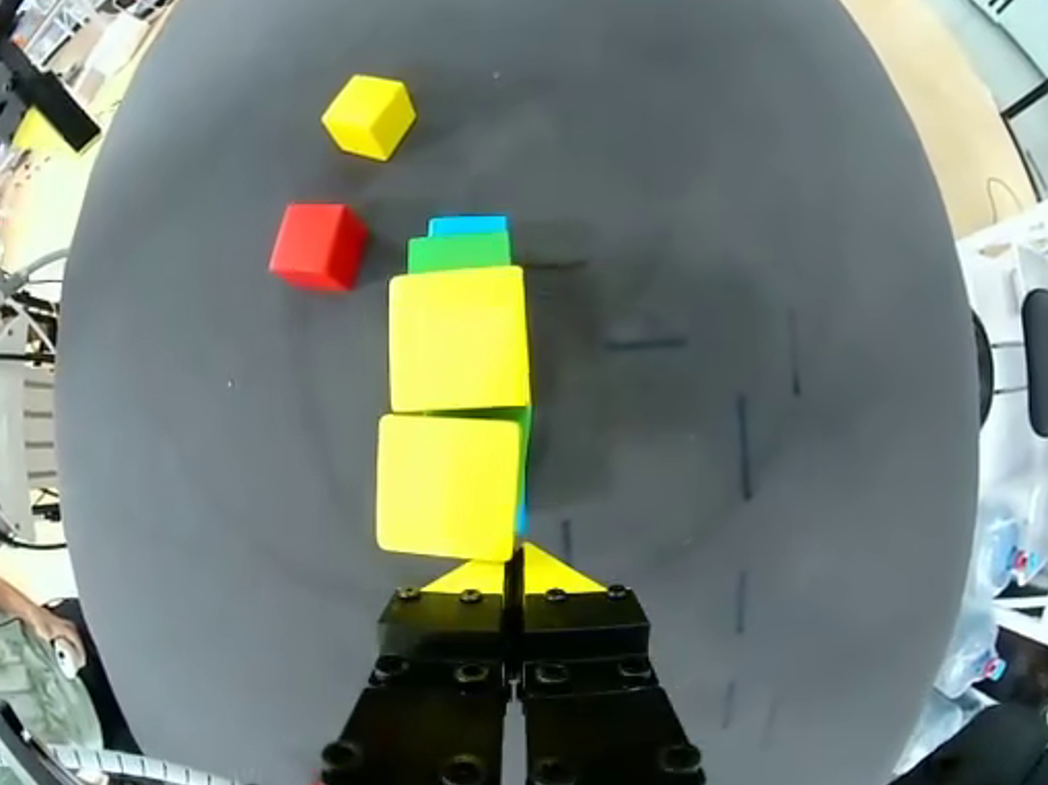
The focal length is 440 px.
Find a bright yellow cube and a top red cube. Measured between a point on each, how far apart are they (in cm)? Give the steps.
Bright yellow cube: pixel (460, 355), depth: about 9.0 cm
Top red cube: pixel (322, 235), depth: about 15.3 cm
Difference in the image plane: about 8.9 cm
Depth difference = 15.3 - 9.0 = 6.3 cm
Straight-line distance = sqrt(difference in the image plane^2 + depth difference^2) = sqrt(8.9^2 + 6.3^2) = 10.9 cm
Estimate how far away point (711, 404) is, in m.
0.176
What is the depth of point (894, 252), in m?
0.177
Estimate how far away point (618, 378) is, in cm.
17.7
